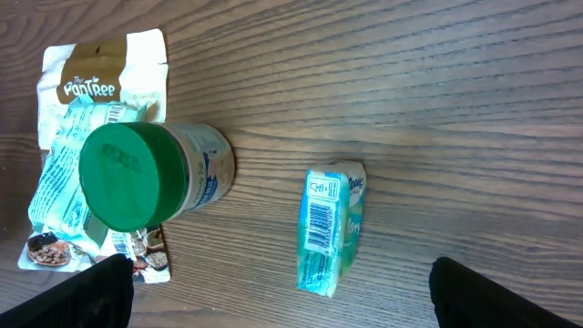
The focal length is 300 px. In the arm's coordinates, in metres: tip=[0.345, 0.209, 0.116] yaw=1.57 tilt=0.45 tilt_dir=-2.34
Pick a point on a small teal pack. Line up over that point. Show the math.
Small teal pack: pixel (330, 227)
Where the gripper would land: (332, 211)
Error right in the picture ≈ -0.002 m
Error up in the picture ≈ -0.010 m
Picture right, in the arm's axes = (cos(yaw), sin(yaw)) = (cos(1.57), sin(1.57)) = (0.001, 1.000)
Picture up, in the arm's axes = (-sin(yaw), cos(yaw)) = (-1.000, 0.001)
Move = error right × picture right + error up × picture up = -0.002 × (0.001, 1.000) + (-0.010) × (-1.000, 0.001) = (0.010, -0.002) m
New position = tip + move = (0.345, 0.209) + (0.010, -0.002) = (0.355, 0.207) m
Length of the move = √(0.010² + (-0.002)²) = 0.010 m
Lined up to begin with (within 0.02 m)? 0.010 < 0.02, so yes
